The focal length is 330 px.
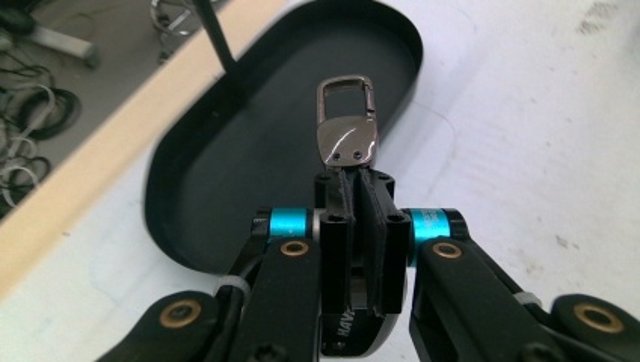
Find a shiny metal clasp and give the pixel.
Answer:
[347,122]

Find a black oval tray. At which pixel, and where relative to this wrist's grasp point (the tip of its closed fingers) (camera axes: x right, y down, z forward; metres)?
(196, 198), offset (-0.117, 0.007, 0.172)

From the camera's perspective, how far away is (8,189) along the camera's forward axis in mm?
1049

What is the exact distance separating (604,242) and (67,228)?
455 millimetres

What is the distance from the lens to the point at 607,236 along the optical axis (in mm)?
242

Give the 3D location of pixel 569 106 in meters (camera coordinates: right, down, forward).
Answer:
(0.221, -0.066, 0.288)

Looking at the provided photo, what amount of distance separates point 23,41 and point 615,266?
6.221 ft

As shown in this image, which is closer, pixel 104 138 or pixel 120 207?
pixel 120 207

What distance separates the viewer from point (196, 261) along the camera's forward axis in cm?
26.2

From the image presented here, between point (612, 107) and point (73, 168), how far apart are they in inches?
20.27

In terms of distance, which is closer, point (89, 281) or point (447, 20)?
point (89, 281)

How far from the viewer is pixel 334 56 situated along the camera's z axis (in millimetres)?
335

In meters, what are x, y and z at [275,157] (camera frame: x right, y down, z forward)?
(-0.040, -0.021, 0.295)

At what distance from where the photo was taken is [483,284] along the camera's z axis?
0.200 feet

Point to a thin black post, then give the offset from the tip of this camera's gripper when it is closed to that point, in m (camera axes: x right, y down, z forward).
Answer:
(219, 39), offset (-0.087, -0.117, 0.139)

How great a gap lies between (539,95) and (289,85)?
233 millimetres

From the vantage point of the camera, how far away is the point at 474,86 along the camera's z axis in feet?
1.00

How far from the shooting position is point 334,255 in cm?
8.1

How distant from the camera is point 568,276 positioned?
0.23m

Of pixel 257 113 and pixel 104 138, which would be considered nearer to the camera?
pixel 257 113
